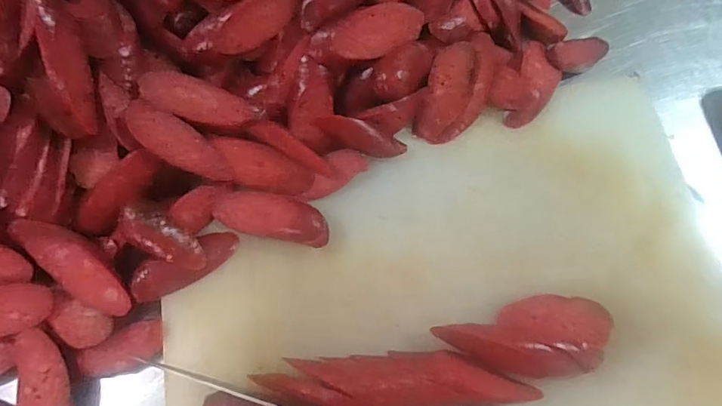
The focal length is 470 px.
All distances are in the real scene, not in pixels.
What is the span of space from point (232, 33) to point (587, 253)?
329 millimetres

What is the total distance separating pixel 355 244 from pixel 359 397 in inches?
4.52

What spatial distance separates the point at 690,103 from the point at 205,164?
44.9 centimetres

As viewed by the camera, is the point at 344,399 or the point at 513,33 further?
the point at 513,33

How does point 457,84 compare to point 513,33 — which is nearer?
point 457,84

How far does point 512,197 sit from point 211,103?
0.834ft

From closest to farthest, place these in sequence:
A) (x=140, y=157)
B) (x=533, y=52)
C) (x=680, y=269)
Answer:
(x=140, y=157), (x=680, y=269), (x=533, y=52)

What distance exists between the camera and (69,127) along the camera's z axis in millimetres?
324

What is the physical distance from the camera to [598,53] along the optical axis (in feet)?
1.498

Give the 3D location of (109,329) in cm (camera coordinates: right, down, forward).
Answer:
(-19.0, 9.6, 35.3)

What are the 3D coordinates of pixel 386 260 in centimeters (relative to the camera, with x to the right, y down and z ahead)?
(2.0, 4.6, 36.9)

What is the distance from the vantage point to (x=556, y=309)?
1.141 feet

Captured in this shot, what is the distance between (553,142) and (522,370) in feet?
0.648

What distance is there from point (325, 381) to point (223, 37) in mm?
259

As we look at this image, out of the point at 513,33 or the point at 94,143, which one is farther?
the point at 513,33

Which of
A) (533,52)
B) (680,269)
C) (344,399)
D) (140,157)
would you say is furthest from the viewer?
(533,52)

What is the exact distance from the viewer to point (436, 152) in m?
0.395

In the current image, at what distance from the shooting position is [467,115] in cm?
40.0

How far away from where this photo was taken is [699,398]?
13.90 inches

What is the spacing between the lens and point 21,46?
0.998 ft

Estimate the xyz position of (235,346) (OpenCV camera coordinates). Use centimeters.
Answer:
(-9.4, 10.7, 34.8)

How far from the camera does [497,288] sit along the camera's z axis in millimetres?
367

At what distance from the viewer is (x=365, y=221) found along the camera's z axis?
37.9 cm
